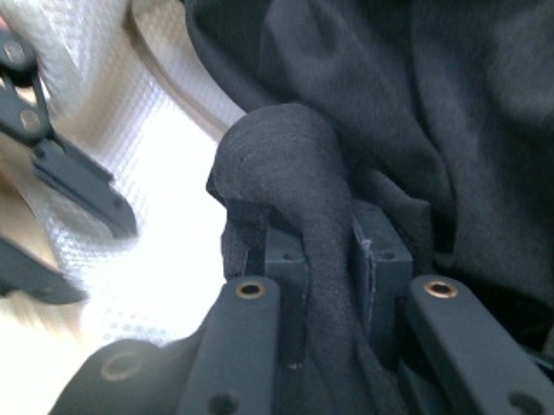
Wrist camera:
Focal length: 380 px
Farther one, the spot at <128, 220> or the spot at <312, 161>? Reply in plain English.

Comparing how far the spot at <128, 220> and the spot at <312, 161> are from the camera, the farther is the spot at <128, 220>.

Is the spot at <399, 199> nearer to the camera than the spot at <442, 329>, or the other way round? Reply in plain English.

Between the spot at <442, 329> and the spot at <399, 199>, the one that comes first in depth is the spot at <442, 329>.

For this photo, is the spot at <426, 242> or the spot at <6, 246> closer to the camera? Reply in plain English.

Of the spot at <426, 242> and the spot at <6, 246>, the lower depth value goes to the spot at <426, 242>.

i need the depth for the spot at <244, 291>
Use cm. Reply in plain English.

The spot at <244, 291> has a depth from the camera of 7.1 cm.

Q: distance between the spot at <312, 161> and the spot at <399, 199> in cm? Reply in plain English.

In the real scene, the spot at <312, 161> and the spot at <399, 199> are separated by 2.7 cm, point to point.

